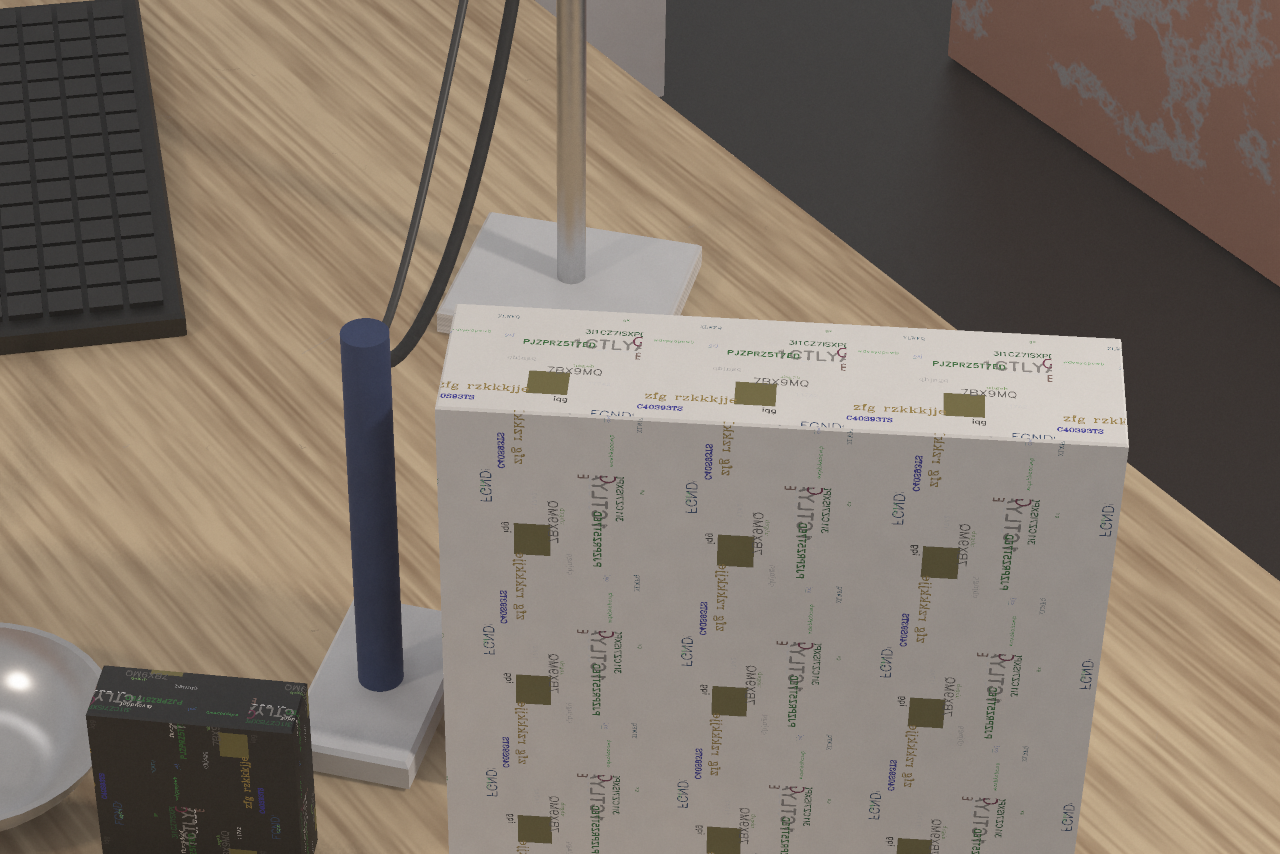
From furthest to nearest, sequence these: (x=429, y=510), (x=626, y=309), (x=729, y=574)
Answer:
(x=626, y=309) > (x=429, y=510) > (x=729, y=574)

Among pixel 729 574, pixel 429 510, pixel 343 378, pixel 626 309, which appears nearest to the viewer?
pixel 729 574

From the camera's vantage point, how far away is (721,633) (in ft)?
3.553

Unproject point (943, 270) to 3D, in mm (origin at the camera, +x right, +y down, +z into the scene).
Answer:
(258, -133, 2792)

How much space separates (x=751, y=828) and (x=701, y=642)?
0.087 metres

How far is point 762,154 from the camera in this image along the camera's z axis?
9.609 feet

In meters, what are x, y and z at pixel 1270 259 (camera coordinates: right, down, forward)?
(0.531, -0.141, 2.771)

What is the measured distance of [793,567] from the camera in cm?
106.3

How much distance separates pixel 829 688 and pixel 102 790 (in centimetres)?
32.5

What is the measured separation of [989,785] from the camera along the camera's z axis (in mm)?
1117

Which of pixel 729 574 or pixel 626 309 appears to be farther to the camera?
pixel 626 309

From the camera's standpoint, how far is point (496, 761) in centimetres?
112.7

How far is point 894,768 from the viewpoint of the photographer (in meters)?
1.115

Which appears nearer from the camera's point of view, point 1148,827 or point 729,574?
point 729,574

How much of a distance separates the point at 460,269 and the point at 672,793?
1.704 ft

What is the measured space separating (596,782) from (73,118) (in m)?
0.688

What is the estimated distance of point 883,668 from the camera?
3.568ft

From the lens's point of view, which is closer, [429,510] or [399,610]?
[399,610]

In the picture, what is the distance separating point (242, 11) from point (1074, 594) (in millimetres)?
879

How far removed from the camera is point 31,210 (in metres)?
1.627

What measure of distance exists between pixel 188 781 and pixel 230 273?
0.417m

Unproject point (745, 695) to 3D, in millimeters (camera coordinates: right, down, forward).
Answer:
(35, 90, 1099)

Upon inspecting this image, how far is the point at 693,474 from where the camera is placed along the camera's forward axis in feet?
3.420
